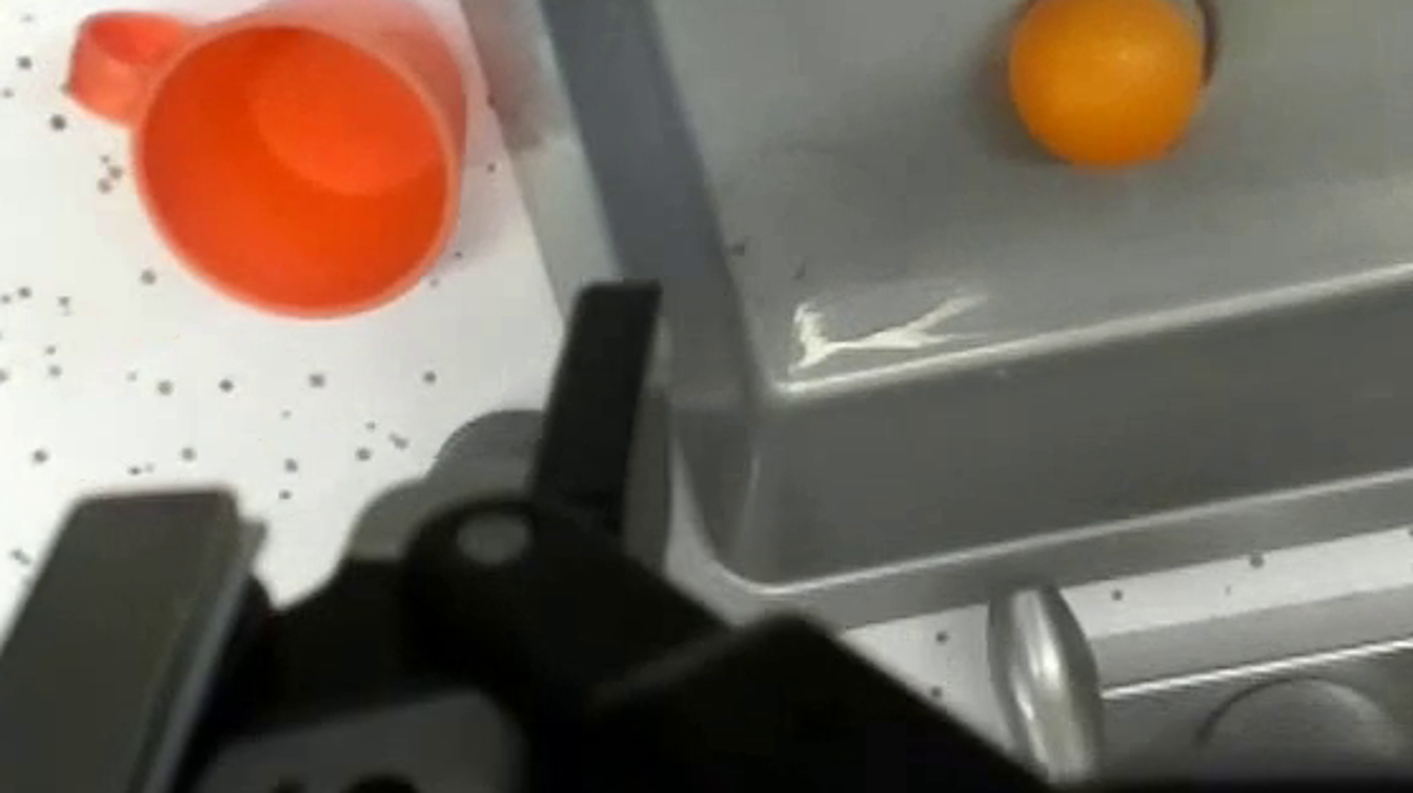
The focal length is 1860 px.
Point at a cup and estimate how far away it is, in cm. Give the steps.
Position in the image: (287, 105)
Edge pixels: (256, 8), (293, 314)
Size in the image = √((293 - 256)² + (314 - 8)²) = 308 px
True size ≈ 5.7 cm
Distance from the camera = focal length × true size / size in the image = 1860 × 5.7 / 308 = 34.4 cm
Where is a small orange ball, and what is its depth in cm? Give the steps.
Position in the image: (1107, 41)
Edge pixels: (1009, 69), (1201, 69)
Size in the image = 1201 - 1009 = 192 px
True size ≈ 3.9 cm
Distance from the camera = focal length × true size / size in the image = 1860 × 3.9 / 192 = 37.8 cm
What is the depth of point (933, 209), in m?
0.42
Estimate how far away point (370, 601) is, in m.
0.11
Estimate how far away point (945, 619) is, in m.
0.38
